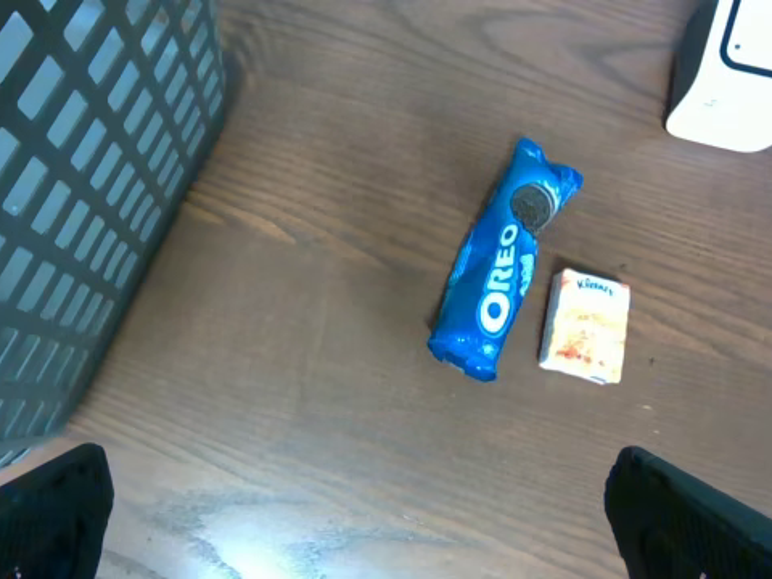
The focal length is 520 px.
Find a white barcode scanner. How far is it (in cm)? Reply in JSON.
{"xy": [755, 50], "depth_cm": 39.2}
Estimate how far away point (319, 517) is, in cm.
36.9
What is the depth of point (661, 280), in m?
0.416
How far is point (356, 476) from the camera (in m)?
0.376
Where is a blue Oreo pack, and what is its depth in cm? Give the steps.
Pixel: (489, 280)
Opposite edges: (465, 243), (533, 273)
Apparent size = sqrt((533 - 465)**2 + (273 - 243)**2) = 74 px
Actual size ~ 5.7 cm
Distance = focal length * actual size / apparent size = 520 * 5.7 / 74 = 40.1 cm
